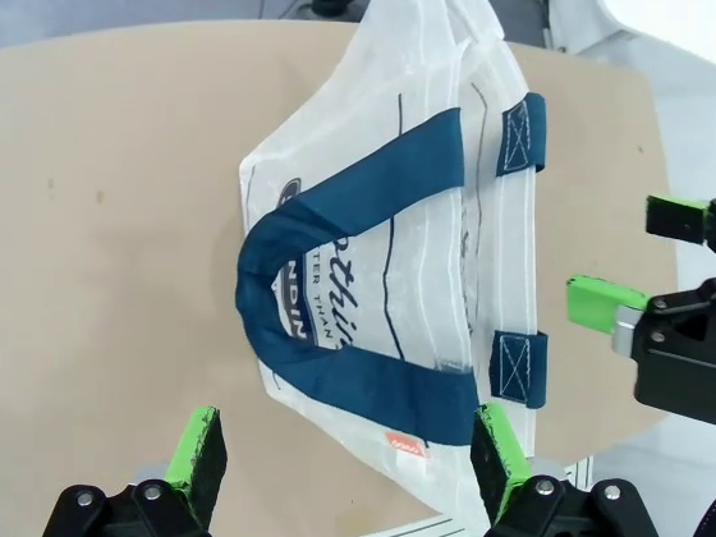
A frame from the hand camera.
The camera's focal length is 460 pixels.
Give me the range from the camera to the point at <568, 100>. Tell me briefly.

Close to 60.7 cm.

Depth estimate for the point at <27, 294>, please. Tell me briefly.

Depth: 38.1 cm.

How much deeper does the point at <53, 62> sit in the image than the point at <269, 226>? Tell me briefly.

7.9 cm.

From the viewpoint of this shot, is the point at <182, 82> under 58 cm away? Answer yes or no.

yes

What depth would a depth sensor at the camera report for the point at <206, 188>? Tell me briefly.

44.7 cm.

What's the depth of the point at <453, 398> in this frame? Tell me briefly.

About 20.5 cm from the camera.

Next, the distance between the point at <182, 82> and the point at <453, 398>. Tell me briefly.

Close to 42.1 cm.

